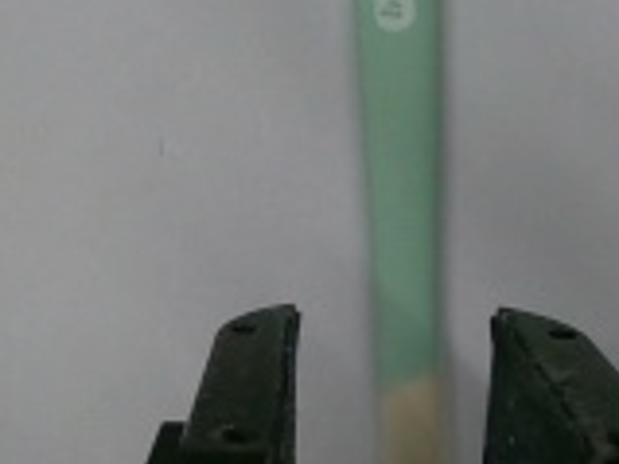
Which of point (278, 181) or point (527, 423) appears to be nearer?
point (527, 423)

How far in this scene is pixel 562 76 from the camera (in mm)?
159

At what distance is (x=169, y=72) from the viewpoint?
16.6 centimetres

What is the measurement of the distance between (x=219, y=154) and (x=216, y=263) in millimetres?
21

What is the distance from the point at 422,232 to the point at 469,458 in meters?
0.041

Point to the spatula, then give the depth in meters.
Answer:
(402, 196), 0.155 meters

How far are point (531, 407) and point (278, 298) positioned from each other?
72 mm

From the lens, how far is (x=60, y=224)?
16.0cm

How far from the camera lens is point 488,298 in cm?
14.8

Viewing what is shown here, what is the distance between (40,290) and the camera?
0.156 m

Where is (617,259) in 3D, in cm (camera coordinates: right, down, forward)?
(5.4, 0.5, 14.8)

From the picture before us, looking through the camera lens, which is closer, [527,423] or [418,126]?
[527,423]

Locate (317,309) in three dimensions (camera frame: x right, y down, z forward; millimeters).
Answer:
(1, 14, 151)

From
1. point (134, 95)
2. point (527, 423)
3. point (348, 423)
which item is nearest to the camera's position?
point (527, 423)

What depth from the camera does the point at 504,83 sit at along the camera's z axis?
0.524 feet

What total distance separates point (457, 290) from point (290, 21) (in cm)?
6.1

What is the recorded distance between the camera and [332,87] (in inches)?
6.40

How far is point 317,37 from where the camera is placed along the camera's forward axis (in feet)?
0.543
